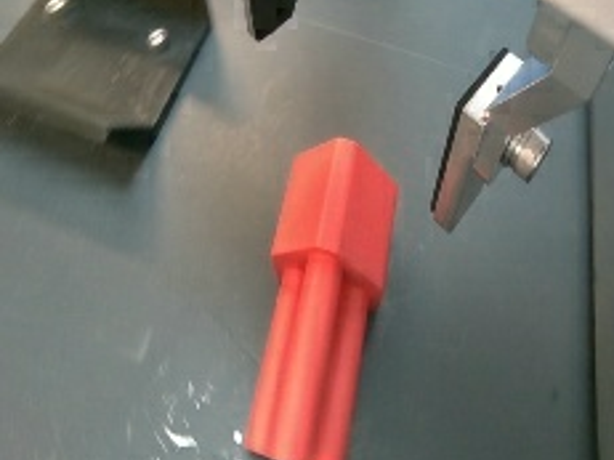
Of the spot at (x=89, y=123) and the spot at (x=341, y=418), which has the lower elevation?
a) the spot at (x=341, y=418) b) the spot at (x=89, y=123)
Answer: a
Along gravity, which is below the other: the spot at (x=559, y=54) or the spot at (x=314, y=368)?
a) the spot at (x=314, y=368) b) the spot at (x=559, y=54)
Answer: a
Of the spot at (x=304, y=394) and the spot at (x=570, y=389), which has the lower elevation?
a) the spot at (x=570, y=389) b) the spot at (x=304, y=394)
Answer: a
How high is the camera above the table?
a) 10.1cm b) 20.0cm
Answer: b
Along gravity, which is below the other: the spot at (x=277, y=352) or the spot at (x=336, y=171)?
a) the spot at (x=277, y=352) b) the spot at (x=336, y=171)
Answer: a
